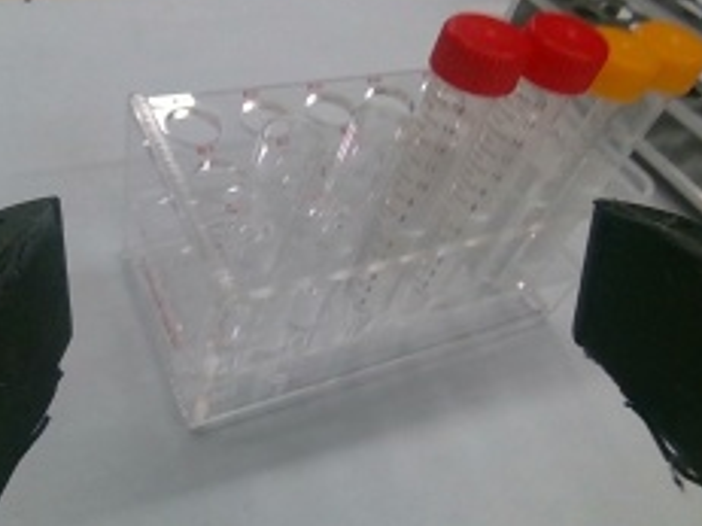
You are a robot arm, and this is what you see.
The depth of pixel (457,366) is 254 mm.
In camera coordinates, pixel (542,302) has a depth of 277 mm.
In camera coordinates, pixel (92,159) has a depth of 270 mm.
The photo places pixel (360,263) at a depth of 180 mm.
